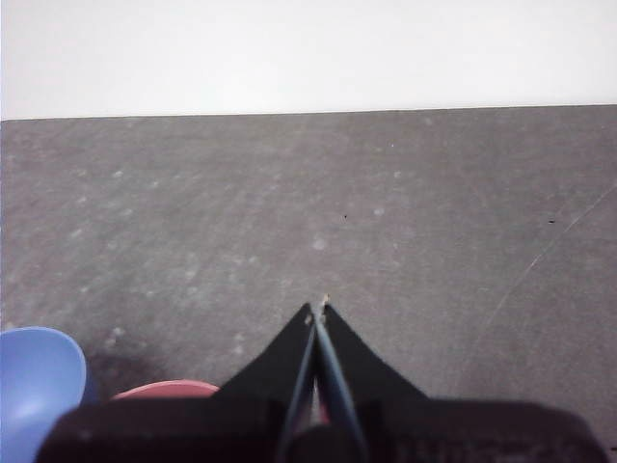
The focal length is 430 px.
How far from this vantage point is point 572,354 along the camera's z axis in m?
0.353

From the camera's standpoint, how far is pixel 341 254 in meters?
0.478

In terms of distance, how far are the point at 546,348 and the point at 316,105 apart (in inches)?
21.81

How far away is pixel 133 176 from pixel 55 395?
377 millimetres

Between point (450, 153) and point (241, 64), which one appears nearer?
point (450, 153)

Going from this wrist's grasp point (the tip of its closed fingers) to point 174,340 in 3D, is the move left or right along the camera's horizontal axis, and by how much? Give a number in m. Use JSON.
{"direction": "left", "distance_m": 0.134}

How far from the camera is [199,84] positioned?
2.586 feet

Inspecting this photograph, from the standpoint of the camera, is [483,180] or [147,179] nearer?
[483,180]

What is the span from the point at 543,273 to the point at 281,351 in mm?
397

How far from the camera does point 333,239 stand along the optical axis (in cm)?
49.9

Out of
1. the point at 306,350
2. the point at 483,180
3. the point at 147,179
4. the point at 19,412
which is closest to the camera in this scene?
the point at 306,350

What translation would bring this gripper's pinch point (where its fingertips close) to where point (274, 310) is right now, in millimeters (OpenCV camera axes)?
(-41, 53, 294)

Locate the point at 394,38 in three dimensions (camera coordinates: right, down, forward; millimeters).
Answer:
(122, -300, 681)

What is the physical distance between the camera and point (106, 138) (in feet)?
2.577

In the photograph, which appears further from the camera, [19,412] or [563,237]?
[563,237]

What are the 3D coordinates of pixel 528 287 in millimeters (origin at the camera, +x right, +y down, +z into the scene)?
(200, 54, 410)

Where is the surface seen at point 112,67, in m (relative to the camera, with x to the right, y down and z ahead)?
(-0.373, -0.298, 0.799)

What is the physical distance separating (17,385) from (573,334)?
467mm

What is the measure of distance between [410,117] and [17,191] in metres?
0.628

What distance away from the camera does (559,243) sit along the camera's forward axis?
451 millimetres

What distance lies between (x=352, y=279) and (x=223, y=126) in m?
0.444

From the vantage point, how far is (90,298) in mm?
471

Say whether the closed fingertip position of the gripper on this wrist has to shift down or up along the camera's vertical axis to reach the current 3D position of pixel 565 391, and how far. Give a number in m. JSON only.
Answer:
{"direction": "down", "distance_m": 0.096}

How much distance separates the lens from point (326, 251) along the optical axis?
486 mm

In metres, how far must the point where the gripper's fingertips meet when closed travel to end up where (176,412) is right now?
0.080

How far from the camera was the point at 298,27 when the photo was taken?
27.47 inches

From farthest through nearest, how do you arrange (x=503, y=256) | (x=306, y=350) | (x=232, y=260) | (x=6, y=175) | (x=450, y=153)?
(x=6, y=175), (x=450, y=153), (x=232, y=260), (x=503, y=256), (x=306, y=350)
